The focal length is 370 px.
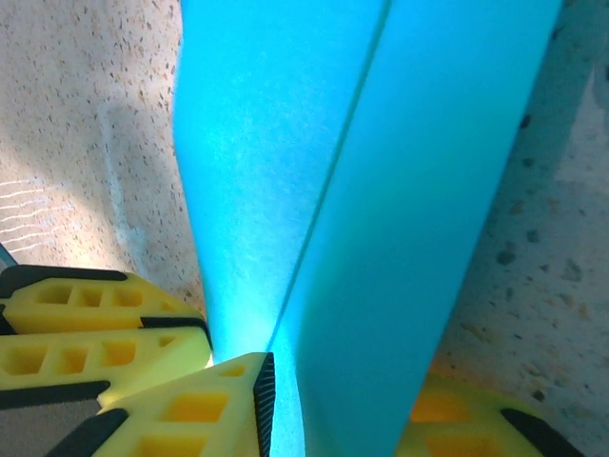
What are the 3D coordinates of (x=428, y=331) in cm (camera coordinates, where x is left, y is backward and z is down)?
(-2.2, -6.8, 1.8)

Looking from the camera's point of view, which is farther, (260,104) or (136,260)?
(136,260)

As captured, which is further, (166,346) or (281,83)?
(166,346)

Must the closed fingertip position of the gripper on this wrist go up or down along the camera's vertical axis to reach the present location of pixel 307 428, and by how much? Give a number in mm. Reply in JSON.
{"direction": "down", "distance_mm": 19}

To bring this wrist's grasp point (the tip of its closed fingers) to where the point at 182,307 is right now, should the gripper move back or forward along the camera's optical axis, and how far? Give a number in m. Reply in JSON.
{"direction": "forward", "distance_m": 0.043}

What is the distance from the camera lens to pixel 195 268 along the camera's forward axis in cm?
14.4

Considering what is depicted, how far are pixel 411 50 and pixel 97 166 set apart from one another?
0.169 m

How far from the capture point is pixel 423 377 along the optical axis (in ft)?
0.231

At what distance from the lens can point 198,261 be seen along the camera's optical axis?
138 mm

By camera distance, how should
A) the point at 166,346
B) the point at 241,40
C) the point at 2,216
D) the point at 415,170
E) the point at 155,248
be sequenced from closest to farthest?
the point at 415,170
the point at 241,40
the point at 166,346
the point at 155,248
the point at 2,216

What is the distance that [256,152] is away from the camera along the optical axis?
0.321ft

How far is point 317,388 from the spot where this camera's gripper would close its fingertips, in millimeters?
5

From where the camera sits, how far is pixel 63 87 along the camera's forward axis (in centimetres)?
18.2

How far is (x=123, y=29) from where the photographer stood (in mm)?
129

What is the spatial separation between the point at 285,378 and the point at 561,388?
0.229 ft

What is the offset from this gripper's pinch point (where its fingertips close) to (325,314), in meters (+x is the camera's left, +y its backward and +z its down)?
(-0.003, 0.005, -0.015)

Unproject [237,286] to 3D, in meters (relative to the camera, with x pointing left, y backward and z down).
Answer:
(0.022, -0.119, 0.017)

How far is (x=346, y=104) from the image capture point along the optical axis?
0.248 feet

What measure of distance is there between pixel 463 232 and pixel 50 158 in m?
0.254

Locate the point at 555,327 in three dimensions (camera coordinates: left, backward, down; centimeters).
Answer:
(-4.3, -6.3, 1.6)

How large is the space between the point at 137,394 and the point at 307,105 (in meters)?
0.067

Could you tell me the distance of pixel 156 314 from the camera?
12.9cm

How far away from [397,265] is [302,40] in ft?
0.168

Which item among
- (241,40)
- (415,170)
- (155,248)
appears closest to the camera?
(415,170)

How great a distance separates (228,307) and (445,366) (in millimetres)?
72

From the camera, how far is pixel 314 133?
8.3cm

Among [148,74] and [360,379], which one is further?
[148,74]
